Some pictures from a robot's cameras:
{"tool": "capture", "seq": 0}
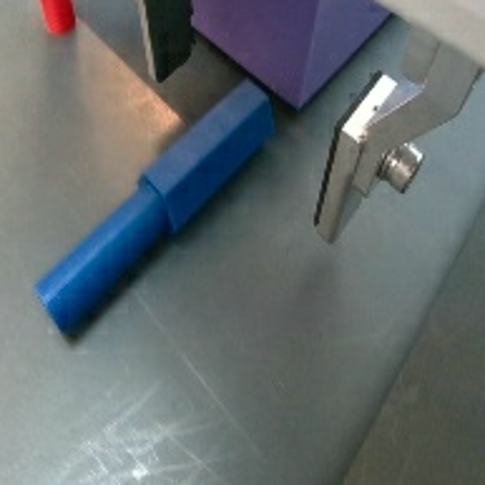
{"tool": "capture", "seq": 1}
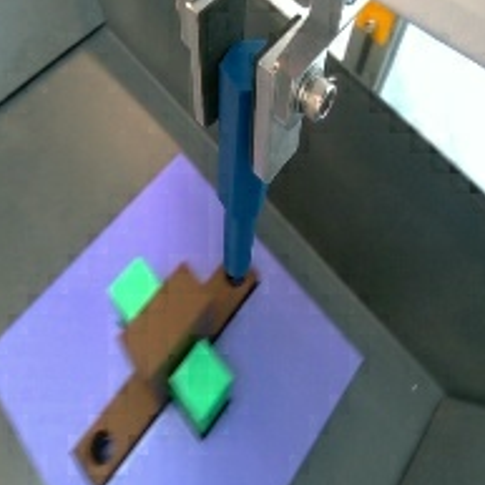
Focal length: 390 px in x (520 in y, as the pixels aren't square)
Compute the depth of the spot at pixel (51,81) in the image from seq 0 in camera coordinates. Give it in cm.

Approximately 17.9 cm.

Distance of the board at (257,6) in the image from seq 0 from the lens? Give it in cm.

Approximately 16.0 cm.

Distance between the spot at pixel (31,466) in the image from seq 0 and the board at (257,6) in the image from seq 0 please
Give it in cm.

Approximately 14.8 cm.

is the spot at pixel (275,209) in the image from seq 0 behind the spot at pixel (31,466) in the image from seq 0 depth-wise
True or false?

True.

